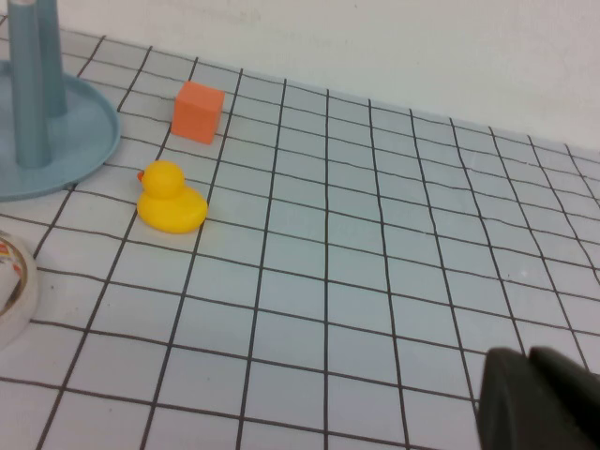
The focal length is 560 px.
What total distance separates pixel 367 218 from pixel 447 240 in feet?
0.23

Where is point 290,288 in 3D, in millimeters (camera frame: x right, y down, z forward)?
(-2, 40, 397)

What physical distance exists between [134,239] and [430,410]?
22.6cm

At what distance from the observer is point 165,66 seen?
0.57 m

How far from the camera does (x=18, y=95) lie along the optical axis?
0.38 m

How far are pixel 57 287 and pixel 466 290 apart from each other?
292 millimetres

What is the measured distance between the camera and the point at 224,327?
0.36 m

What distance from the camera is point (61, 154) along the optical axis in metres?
0.44

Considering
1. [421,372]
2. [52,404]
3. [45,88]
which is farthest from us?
[45,88]

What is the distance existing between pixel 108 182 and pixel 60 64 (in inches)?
4.24

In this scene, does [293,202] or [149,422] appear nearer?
[149,422]

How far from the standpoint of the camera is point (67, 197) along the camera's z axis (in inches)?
16.23

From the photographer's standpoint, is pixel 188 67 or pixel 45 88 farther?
pixel 188 67

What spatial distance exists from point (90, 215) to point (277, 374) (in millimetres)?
177

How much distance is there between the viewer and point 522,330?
1.383ft

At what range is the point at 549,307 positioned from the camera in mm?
447

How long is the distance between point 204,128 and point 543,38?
354 millimetres

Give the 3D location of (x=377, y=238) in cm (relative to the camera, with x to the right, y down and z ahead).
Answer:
(6.9, 0.6, 45.8)

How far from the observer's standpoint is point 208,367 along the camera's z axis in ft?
1.10

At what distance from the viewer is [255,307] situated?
0.38 metres

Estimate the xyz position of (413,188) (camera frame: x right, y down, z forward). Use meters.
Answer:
(0.112, -0.039, 0.522)

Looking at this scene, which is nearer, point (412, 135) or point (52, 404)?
point (52, 404)

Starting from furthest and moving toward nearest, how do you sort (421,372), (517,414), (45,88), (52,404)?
(45,88) > (421,372) > (52,404) > (517,414)
